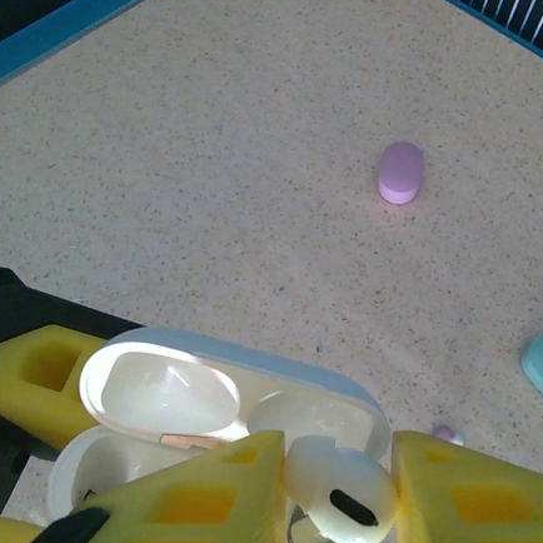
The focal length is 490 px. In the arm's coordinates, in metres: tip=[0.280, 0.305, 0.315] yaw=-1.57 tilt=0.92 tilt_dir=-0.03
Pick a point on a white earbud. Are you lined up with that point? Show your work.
White earbud: pixel (343, 479)
Spot straight below the gripper: (339, 455)
Offset right in the image ≈ 0.000 m
Offset up in the image ≈ -0.005 m
Image right, in the arm's axes = (cos(yaw), sin(yaw)) = (cos(-1.57), sin(-1.57)) = (0.001, -1.000)
Image up, in the arm's axes = (-sin(yaw), cos(yaw)) = (1.000, 0.001)
Move = offset right · image right + offset up · image up = 0.000 · (0.001, -1.000) + (-0.005) · (1.000, 0.001) = (-0.005, 0.000) m
New position = tip + move = (0.280, 0.305) + (-0.005, 0.000) = (0.275, 0.305) m
Distance to move = √((-0.005)² + 0.000²) = 0.005 m
Lined up (within 0.02 m)? 0.005 < 0.02, so yes
